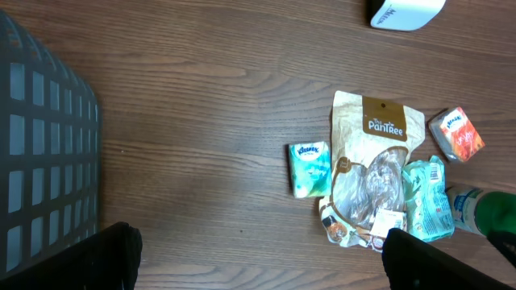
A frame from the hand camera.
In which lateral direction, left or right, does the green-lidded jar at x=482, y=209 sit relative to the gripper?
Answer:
right
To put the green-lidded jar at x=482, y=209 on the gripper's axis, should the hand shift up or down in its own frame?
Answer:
down
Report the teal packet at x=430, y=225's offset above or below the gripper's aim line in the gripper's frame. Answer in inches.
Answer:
8.1 in down
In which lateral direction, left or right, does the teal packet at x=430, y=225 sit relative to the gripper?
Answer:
right
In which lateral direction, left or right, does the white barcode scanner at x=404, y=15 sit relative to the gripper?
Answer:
right
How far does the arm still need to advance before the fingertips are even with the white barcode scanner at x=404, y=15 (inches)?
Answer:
14.0 in
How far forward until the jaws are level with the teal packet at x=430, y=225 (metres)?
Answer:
0.224 m
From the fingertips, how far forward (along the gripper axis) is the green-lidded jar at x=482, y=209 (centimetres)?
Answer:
21.0 cm
